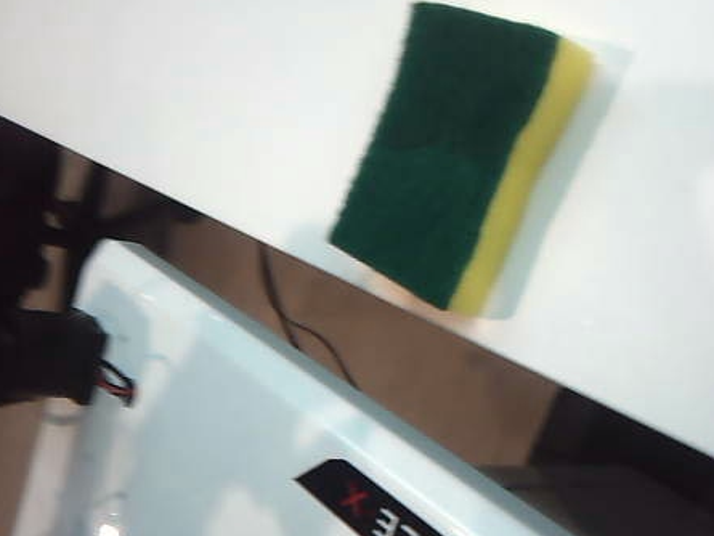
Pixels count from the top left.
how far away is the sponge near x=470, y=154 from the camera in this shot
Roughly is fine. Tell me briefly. Measured from the camera, the sponge near x=470, y=154 is 27cm away.
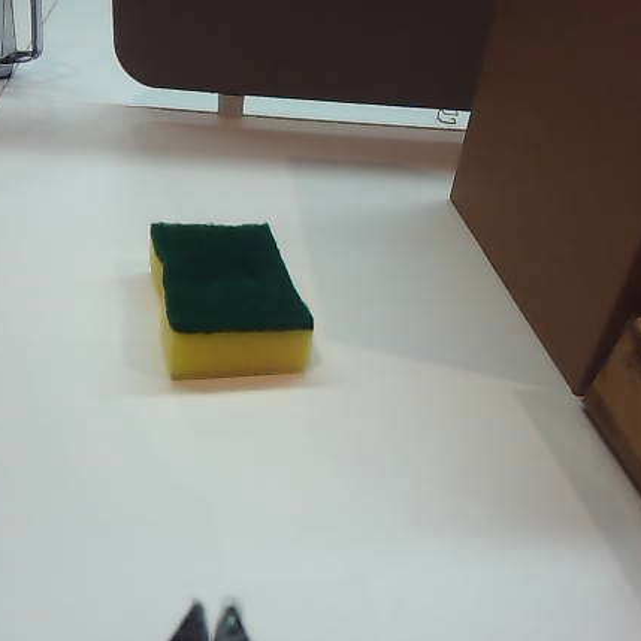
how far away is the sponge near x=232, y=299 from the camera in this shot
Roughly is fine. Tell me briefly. Measured from the camera, the sponge near x=232, y=299 is 33cm away.
